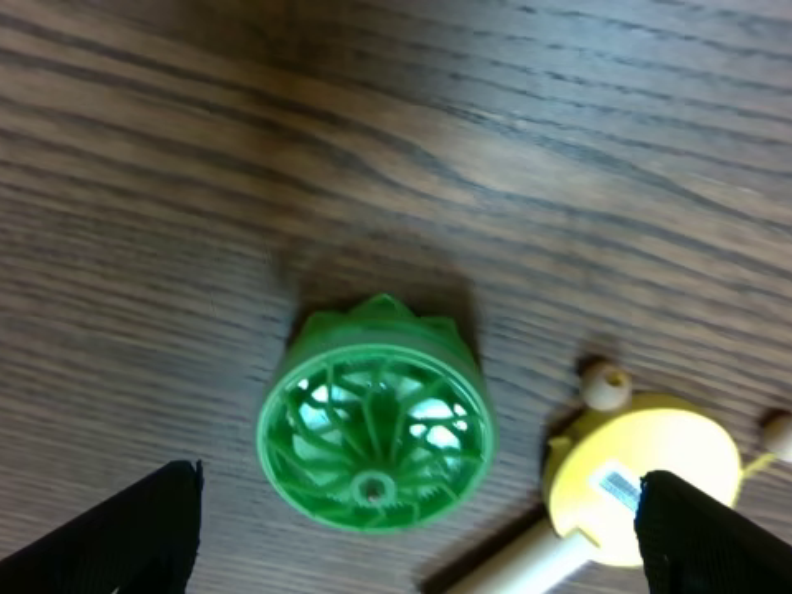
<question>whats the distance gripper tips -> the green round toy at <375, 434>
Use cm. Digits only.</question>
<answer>1.5</answer>
